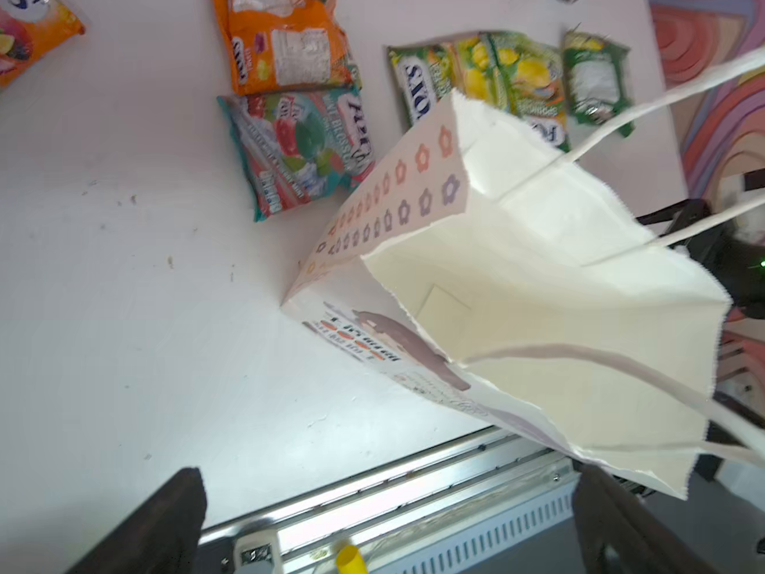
Along where the gripper points, the separation between its tips and the orange packet seen at (283, 34) is 39 centimetres.
To line up with the orange packet seen at (283, 34), the gripper must shift left.
